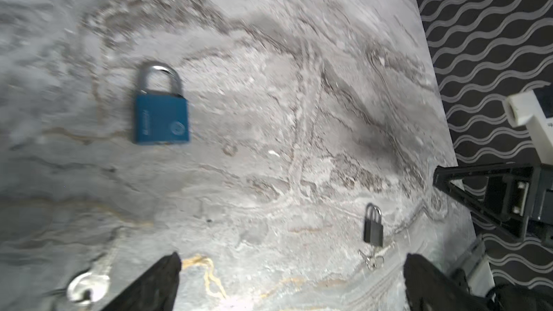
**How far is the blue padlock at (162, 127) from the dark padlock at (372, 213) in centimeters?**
29.3

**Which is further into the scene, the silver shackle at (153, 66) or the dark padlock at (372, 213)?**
dark padlock

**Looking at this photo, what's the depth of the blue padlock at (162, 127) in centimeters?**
17.9

